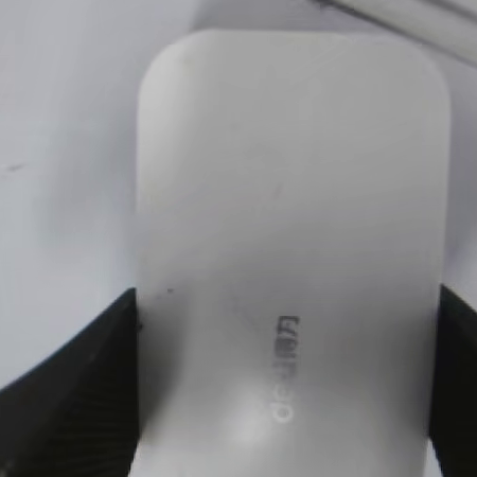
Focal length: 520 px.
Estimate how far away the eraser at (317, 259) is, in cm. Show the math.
Actual span ≈ 6.0 cm
Edge pixels: (140, 257), (441, 262)
Span in the image = √((441 − 140)² + (262 − 257)²) = 301 px
Distance from the camera = focal length × actual span ÷ span in the image = 520 × 6.0 ÷ 301 = 10.4 cm
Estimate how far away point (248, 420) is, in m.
0.106
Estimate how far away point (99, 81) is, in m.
0.152
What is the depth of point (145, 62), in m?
0.152
